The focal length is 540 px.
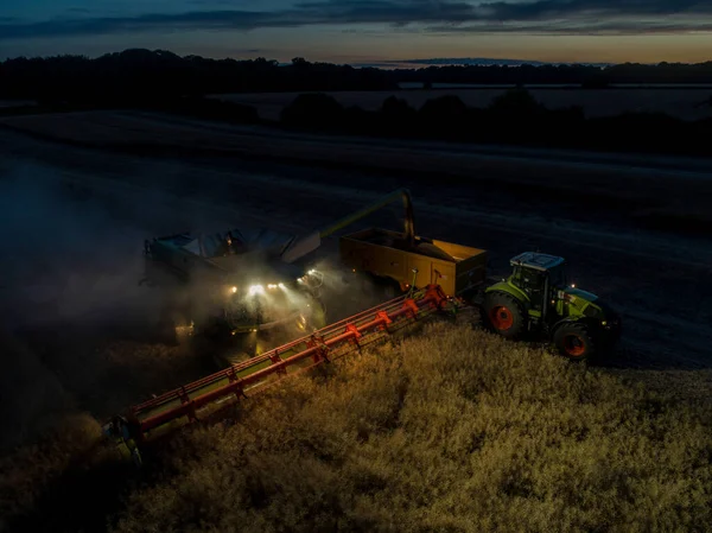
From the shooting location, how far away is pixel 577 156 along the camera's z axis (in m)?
38.6

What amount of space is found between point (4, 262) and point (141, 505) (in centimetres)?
1504

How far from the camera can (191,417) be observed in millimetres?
9078

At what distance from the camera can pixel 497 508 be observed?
24.6ft

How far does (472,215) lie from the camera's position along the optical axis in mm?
25406

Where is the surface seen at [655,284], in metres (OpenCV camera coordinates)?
(9.10, 0.54, 16.38)

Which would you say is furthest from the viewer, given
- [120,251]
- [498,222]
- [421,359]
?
[498,222]

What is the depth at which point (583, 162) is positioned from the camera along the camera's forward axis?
36.6 meters

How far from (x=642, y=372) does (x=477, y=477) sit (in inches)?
212

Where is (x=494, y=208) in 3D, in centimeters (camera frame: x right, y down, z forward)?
(684, -288, 2669)

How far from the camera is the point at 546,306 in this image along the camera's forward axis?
11.7 meters

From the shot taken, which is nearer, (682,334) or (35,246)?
(682,334)

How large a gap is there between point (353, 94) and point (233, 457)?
248 ft

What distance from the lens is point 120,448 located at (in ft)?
27.9

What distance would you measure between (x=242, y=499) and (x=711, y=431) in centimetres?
787

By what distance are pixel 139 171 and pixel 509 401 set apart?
109ft

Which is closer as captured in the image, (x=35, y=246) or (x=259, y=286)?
(x=259, y=286)

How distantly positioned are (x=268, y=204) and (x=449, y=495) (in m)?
21.9

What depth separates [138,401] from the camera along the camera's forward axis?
10406 mm

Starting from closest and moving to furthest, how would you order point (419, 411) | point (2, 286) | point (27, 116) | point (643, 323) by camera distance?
point (419, 411), point (643, 323), point (2, 286), point (27, 116)

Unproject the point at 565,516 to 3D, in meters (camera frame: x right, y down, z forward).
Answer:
(2.86, 3.42, 7.38)

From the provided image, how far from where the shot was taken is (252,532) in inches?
279

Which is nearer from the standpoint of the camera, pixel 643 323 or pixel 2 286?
pixel 643 323
